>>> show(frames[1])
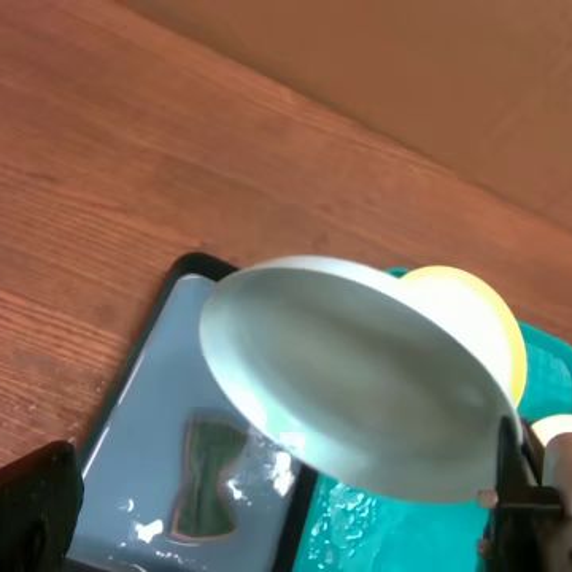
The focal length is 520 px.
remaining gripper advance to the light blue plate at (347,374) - 18.1 centimetres
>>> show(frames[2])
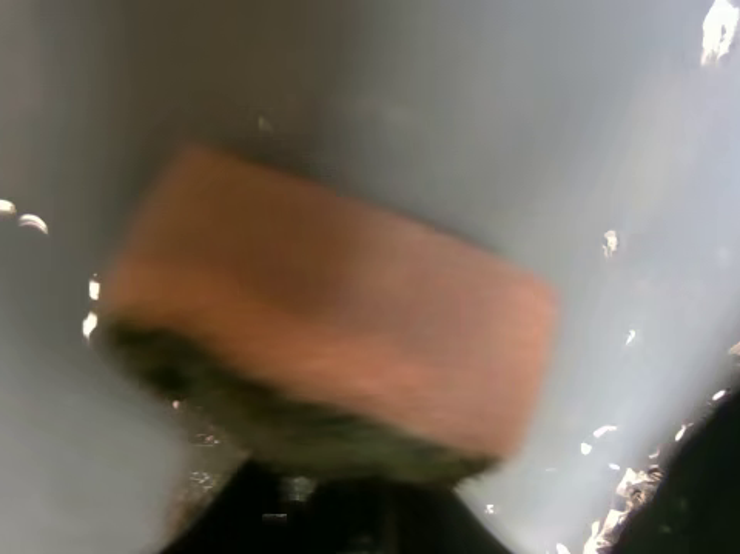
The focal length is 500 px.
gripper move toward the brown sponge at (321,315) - 0.1 centimetres to the left, 3.6 centimetres up, 0.9 centimetres back
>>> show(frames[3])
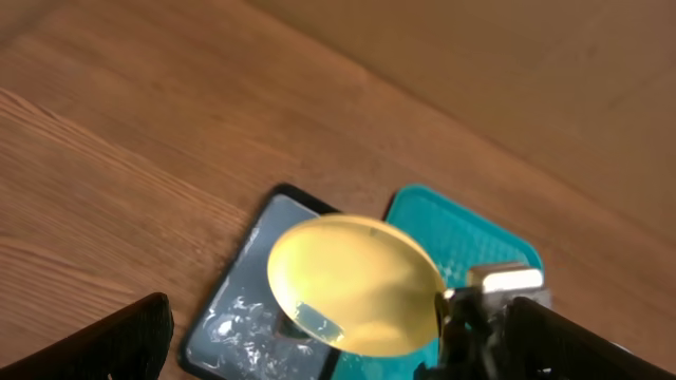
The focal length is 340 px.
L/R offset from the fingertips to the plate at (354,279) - 1.6 centimetres to the right
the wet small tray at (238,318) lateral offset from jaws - 13.5 centimetres to the left
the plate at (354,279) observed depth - 36.1 centimetres
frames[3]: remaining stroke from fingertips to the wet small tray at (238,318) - 26.3 centimetres
